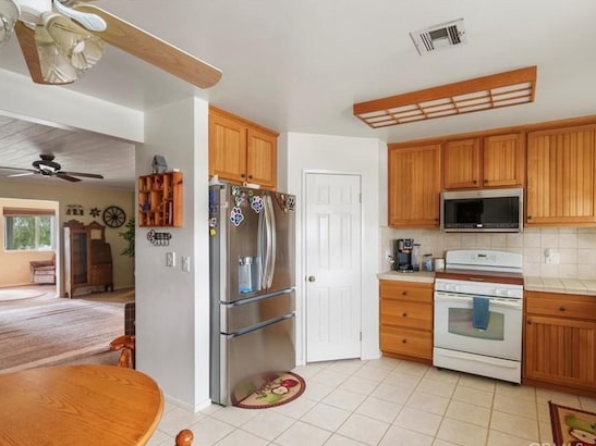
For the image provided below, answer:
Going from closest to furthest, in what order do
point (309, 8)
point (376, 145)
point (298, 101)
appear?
point (309, 8)
point (298, 101)
point (376, 145)

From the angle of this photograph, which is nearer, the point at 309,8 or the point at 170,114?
the point at 309,8

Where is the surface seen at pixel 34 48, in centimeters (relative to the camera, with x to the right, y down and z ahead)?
(-90, -60, 123)

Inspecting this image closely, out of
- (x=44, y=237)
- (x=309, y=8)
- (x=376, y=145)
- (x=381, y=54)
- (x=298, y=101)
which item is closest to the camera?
(x=309, y=8)

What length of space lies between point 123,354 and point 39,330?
278cm

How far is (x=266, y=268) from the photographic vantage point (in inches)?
113

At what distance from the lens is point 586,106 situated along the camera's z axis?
250cm

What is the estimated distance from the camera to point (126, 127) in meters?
2.80

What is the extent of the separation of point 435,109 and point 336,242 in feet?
5.18

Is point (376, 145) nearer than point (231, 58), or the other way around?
point (231, 58)

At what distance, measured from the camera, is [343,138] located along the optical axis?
350 centimetres

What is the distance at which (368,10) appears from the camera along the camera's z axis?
149 centimetres

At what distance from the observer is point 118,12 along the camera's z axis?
5.20ft

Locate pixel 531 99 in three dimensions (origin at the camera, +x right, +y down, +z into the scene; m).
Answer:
(1.58, -0.84, 2.21)

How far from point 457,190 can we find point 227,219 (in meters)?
2.28

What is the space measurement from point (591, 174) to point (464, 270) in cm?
135

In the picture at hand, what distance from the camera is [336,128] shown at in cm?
322

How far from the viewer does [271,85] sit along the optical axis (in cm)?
231

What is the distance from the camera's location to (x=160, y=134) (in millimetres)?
2788

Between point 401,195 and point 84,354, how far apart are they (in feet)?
12.8

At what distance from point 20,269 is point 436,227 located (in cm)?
1004

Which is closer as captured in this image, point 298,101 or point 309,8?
point 309,8

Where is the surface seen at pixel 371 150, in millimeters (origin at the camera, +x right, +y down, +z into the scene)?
(776, -763, 3534)
